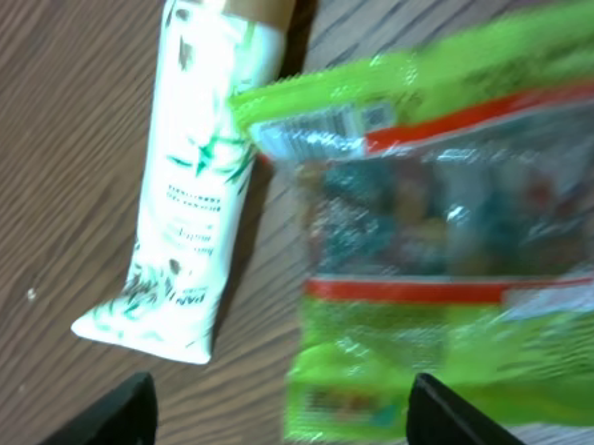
(1) What is the distance that the fingertips are from the white tube?
Solution: 11.7 centimetres away.
(2) how far the packet at (x=477, y=192) from gripper fingers
Solution: About 11.3 centimetres from the packet at (x=477, y=192).
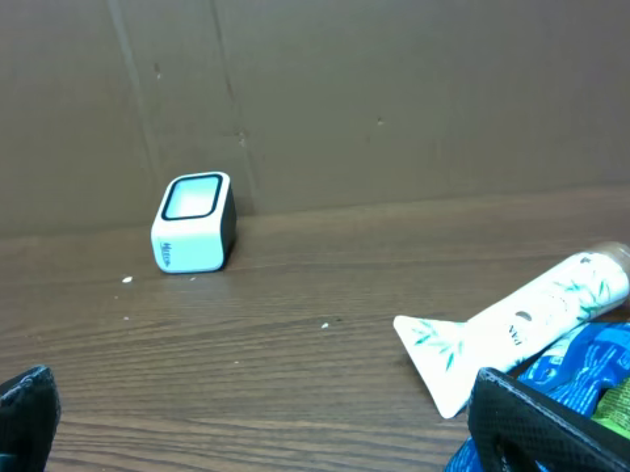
(3) What is the distance that the fingertips are from the blue packet?
Solution: 26.1 centimetres away.
